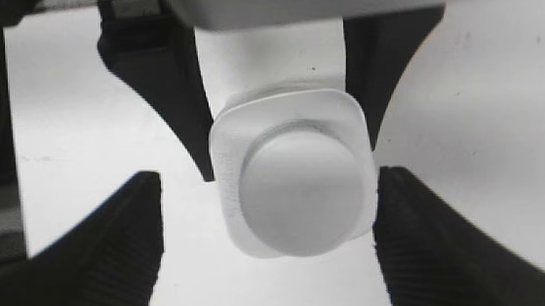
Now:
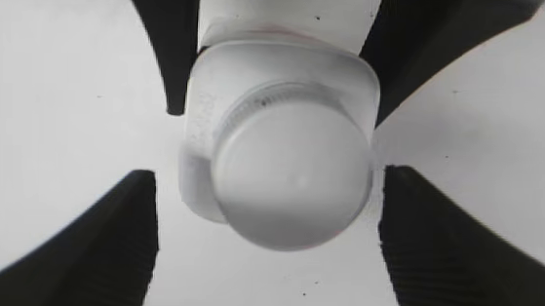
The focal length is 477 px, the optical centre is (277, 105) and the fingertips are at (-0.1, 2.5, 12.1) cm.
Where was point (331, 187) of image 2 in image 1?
[331, 192]
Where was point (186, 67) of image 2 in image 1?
[204, 140]
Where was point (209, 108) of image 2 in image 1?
[229, 164]
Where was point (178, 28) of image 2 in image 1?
[186, 112]
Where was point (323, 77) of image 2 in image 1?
[308, 113]
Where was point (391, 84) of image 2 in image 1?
[365, 101]
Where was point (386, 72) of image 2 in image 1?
[360, 94]
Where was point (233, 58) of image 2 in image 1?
[236, 120]
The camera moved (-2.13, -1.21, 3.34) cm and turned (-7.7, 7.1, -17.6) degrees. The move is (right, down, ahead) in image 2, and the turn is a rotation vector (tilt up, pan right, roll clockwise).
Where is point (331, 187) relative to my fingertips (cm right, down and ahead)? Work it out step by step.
Same point in image 1: (331, 192)
Lens distortion: small
Corrected for the turn = (331, 192) rotated by (7.7, -7.1, 17.6) degrees = (254, 131)
Disparity in x = 254 - 331 = -77 px
Pixels from centre = 254 - 277 = -23 px
Depth = (focal length * move right - pixels from centre * move ahead) / disparity = (477 * (-2.13) - (-23) * 3.34) / (-77) = (-1016.01 - (-76.82)) / (-77) = -939.19 / (-77) = 12.2 cm
Right of the camera = (x - centre x) * depth / focal length = (331 - 277) * 12.2 / 477 = 1.4 cm
Down from the camera = (y - centre y) * depth / focal length = (187 - 105) * 12.2 / 477 = 2.1 cm
From the fingertips = (right, down, depth) - fingertips = (1.4, 2.1, 12.2) - (-0.1, 2.5, 12.1) = (1.5, -0.4, 0.1) cm
If I closed now, would that point be between the fingertips? yes
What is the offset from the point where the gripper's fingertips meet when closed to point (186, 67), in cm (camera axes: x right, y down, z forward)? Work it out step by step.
Same point in image 1: (204, 140)
Lens distortion: small
Corrected for the turn = (204, 140) rotated by (7.7, -7.1, 17.6) degrees = (145, 43)
Disparity in x = 145 - 186 = -41 px
Pixels from centre = 145 - 277 = -132 px
Depth = (focal length * move right - pixels from centre * move ahead) / disparity = (477 * (-2.13) - (-132) * 3.34) / (-41) = (-1016.01 - (-440.88)) / (-41) = -575.13 / (-41) = 14.0 cm
Right of the camera = (x - centre x) * depth / focal length = (186 - 277) * 14.0 / 477 = -2.7 cm
Down from the camera = (y - centre y) * depth / focal length = (67 - 105) * 14.0 / 477 = -1.1 cm
From the fingertips = (right, down, depth) - fingertips = (-2.7, -1.1, 14.0) - (-0.1, 2.5, 12.1) = (-2.6, -3.6, 1.9) cm
If I closed now, would that point be between the fingertips? no
